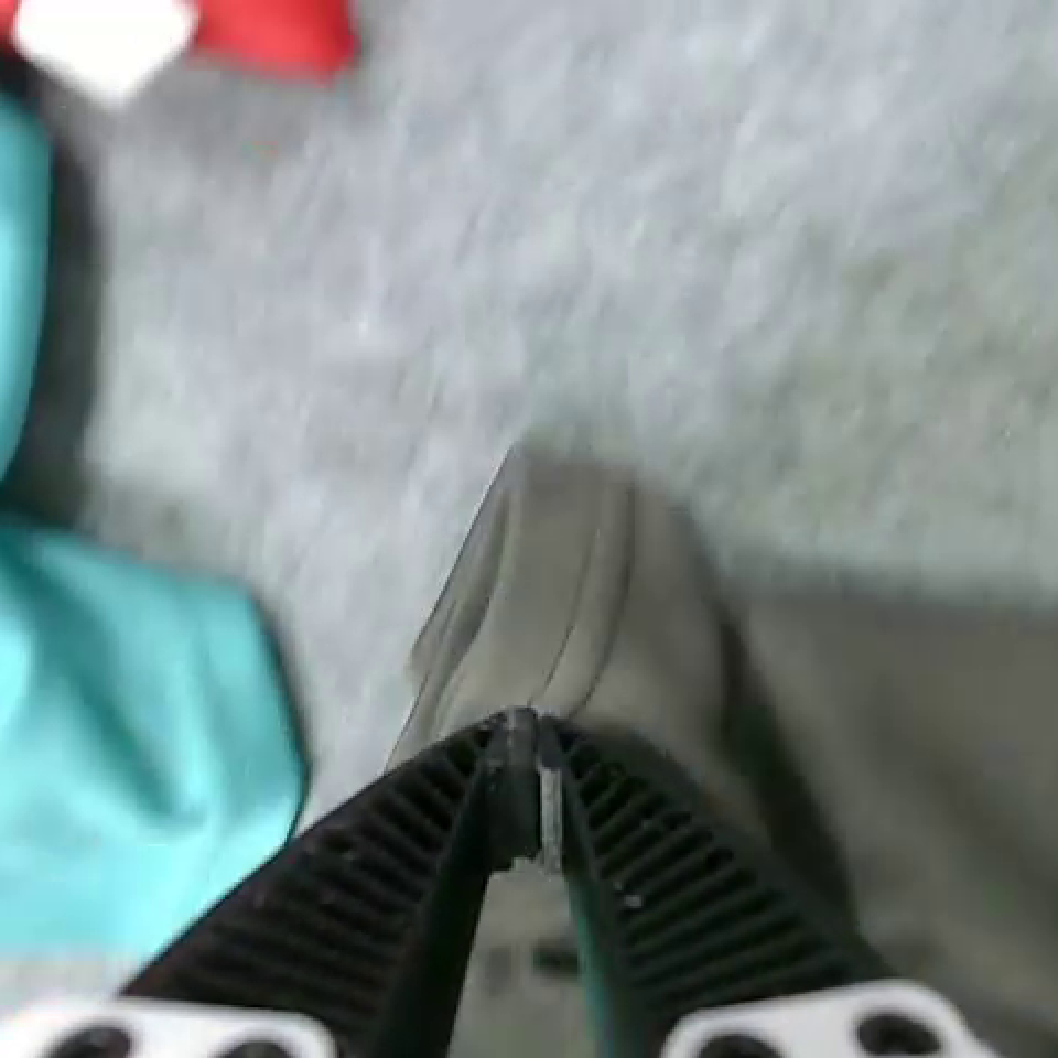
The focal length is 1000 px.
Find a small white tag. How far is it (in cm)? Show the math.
Location: (102, 45)
Edge pixels: (23, 54), (179, 54)
Apparent size = 179 - 23 = 156 px
Actual size ≈ 1.7 cm
Depth = focal length · actual size / apparent size = 1000 · 1.7 / 156 = 10.9 cm
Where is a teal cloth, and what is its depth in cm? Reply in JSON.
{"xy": [98, 761], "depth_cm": 16.1}
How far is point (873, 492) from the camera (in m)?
0.17
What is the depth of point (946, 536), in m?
0.17
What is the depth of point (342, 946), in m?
0.08
